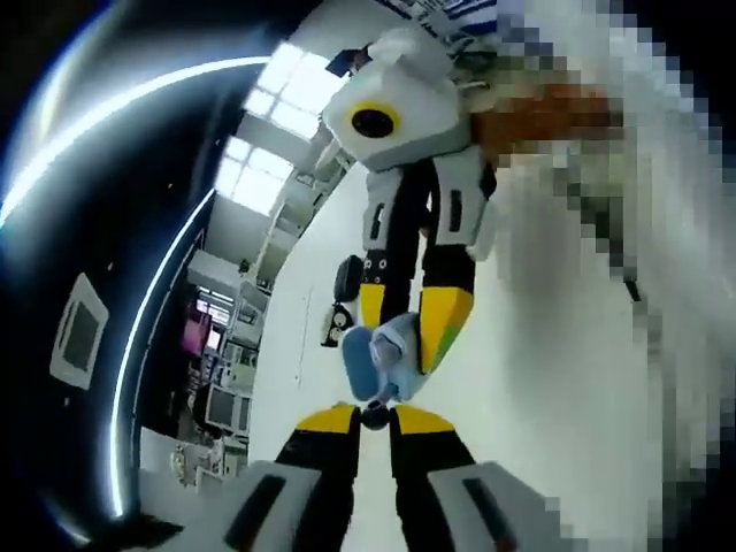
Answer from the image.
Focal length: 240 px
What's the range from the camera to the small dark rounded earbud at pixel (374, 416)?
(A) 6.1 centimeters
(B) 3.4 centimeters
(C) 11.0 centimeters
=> C
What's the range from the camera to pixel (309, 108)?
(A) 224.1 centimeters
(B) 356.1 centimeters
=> B
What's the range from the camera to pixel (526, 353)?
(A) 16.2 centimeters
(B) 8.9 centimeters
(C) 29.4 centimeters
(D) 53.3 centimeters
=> A
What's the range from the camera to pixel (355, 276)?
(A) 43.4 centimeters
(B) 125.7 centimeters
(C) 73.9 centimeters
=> A
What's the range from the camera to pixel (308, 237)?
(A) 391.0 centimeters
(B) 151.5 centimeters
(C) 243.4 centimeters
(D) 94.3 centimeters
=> D
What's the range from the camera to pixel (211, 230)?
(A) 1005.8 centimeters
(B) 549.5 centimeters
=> B
